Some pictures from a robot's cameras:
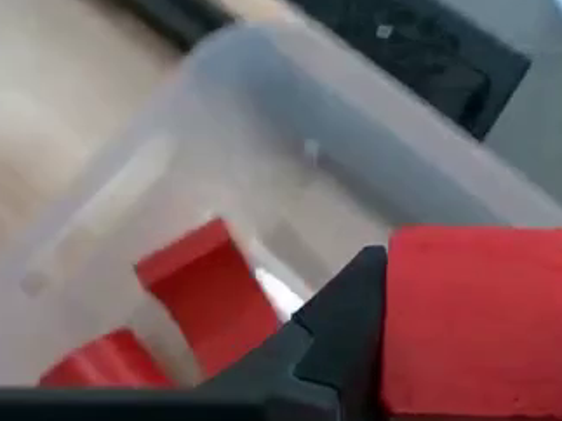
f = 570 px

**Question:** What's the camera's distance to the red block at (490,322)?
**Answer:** 3.1 inches

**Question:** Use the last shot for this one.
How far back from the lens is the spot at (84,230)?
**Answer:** 8.9 inches

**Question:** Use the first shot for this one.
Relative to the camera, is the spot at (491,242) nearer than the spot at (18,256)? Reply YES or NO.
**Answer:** YES

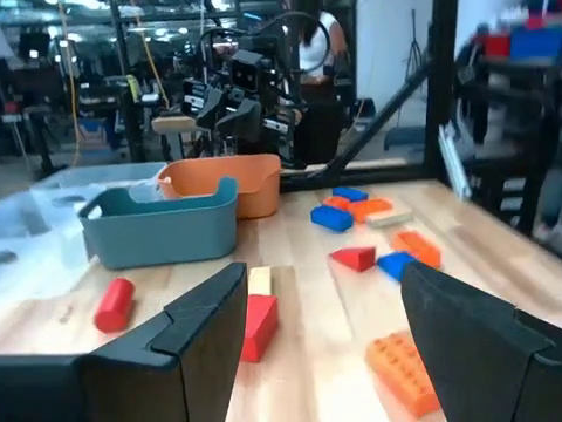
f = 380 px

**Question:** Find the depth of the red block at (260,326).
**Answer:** 13.2 inches

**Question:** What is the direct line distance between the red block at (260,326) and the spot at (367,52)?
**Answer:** 176.0 inches

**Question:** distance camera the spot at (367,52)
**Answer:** 167.8 inches

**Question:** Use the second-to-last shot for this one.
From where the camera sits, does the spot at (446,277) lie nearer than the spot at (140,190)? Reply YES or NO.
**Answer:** YES

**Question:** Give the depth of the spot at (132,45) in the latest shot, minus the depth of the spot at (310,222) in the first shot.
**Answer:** 151.8 inches

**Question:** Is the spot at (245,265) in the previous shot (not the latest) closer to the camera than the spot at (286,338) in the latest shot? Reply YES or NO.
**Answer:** YES

